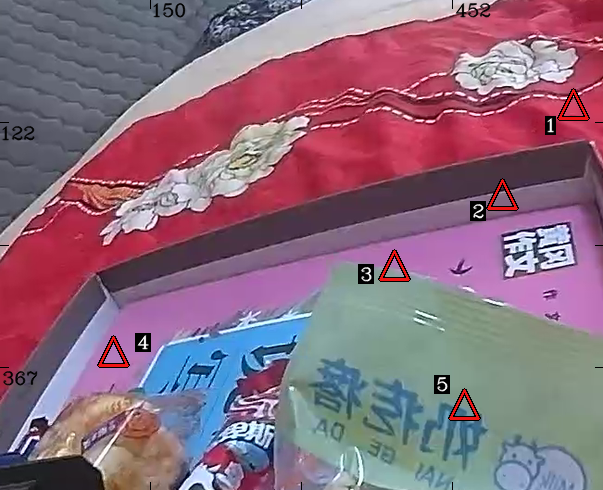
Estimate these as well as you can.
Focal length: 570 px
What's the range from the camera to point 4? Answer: 12.5 in.
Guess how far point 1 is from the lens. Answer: 12.1 in.
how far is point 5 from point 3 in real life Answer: 6.7 in.
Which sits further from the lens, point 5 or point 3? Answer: Point 3.
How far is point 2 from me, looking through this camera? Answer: 9.8 in.
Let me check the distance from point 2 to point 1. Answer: 4.4 in.
